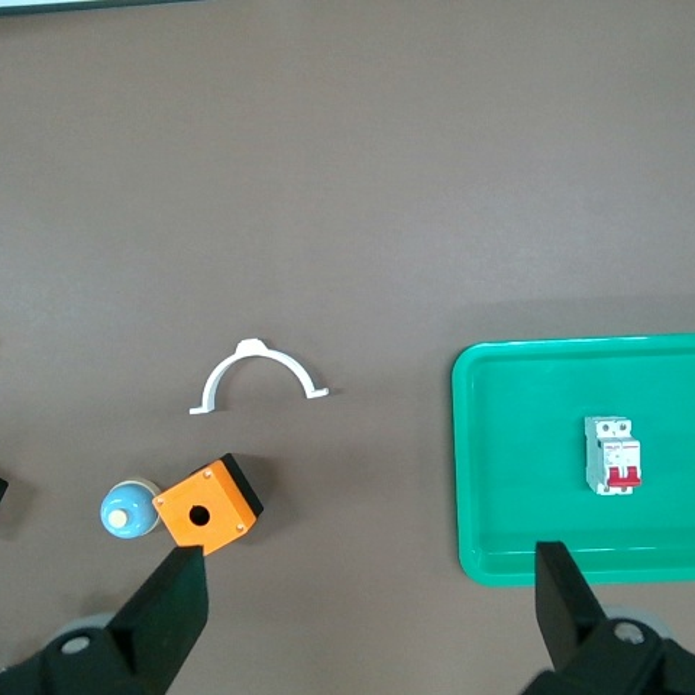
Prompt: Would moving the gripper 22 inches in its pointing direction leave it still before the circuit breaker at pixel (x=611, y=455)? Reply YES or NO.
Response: NO

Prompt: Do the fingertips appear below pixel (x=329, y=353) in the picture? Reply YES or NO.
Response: YES.

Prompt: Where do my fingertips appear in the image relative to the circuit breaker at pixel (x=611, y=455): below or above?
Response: In the image, the fingertips are below the circuit breaker at pixel (x=611, y=455).

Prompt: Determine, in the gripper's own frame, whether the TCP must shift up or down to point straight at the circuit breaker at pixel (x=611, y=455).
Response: Go down.

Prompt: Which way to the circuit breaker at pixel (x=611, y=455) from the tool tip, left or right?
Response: Should be right.

